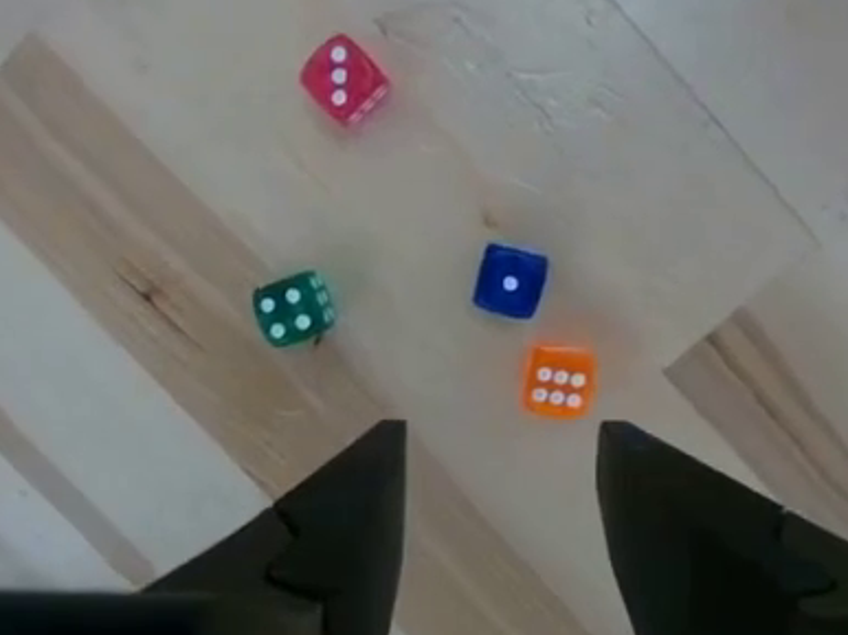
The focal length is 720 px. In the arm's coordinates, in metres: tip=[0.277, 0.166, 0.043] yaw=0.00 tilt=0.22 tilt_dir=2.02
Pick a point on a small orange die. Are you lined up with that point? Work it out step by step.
Small orange die: pixel (559, 381)
Where the gripper would land: (506, 366)
Gap right in the picture ≈ 0.011 m
Gap up in the picture ≈ 0.000 m
Picture right, in the arm's axes = (cos(yaw), sin(yaw)) = (cos(0.00), sin(0.00)) = (1.000, 0.000)
Picture up, in the arm's axes = (-sin(yaw), cos(yaw)) = (0.000, 1.000)
Move = gap right × picture right + gap up × picture up = 0.011 × (1.000, 0.000) + 0.000 × (0.000, 1.000) = (0.011, 0.000) m
Target = tip + move = (0.277, 0.166) + (0.011, 0.000) = (0.288, 0.166) m
Length of the move = √(0.011² + 0.000²) = 0.011 m
Lined up (within 0.02 m)? 0.011 < 0.02, so yes
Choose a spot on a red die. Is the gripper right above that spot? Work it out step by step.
Red die: pixel (343, 80)
Where the gripper would land: (506, 366)
Gap right in the picture ≈ -0.033 m
Gap up in the picture ≈ 0.061 m
Picture right, in the arm's axes = (cos(yaw), sin(yaw)) = (cos(0.00), sin(0.00)) = (1.000, 0.000)
Picture up, in the arm's axes = (-sin(yaw), cos(yaw)) = (0.000, 1.000)
Move = gap right × picture right + gap up × picture up = -0.033 × (1.000, 0.000) + 0.061 × (0.000, 1.000) = (-0.033, 0.061) m
Target = tip + move = (0.277, 0.166) + (-0.033, 0.061) = (0.244, 0.227) m
Length of the move = √((-0.033)² + 0.061²) = 0.069 m
Lined up (within 0.02 m)? 0.069 ≥ 0.02, so no
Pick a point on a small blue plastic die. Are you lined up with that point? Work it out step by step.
Small blue plastic die: pixel (510, 280)
Where the gripper would land: (506, 366)
Gap right in the picture ≈ 0.000 m
Gap up in the picture ≈ 0.021 m
Picture right, in the arm's axes = (cos(yaw), sin(yaw)) = (cos(0.00), sin(0.00)) = (1.000, 0.000)
Picture up, in the arm's axes = (-sin(yaw), cos(yaw)) = (0.000, 1.000)
Move = gap right × picture right + gap up × picture up = 0.000 × (1.000, 0.000) + 0.021 × (0.000, 1.000) = (0.000, 0.021) m
Target = tip + move = (0.277, 0.166) + (0.000, 0.021) = (0.277, 0.187) m
Length of the move = √(0.000² + 0.021²) = 0.021 m
Lined up (within 0.02 m)? 0.021 ≥ 0.02, so no
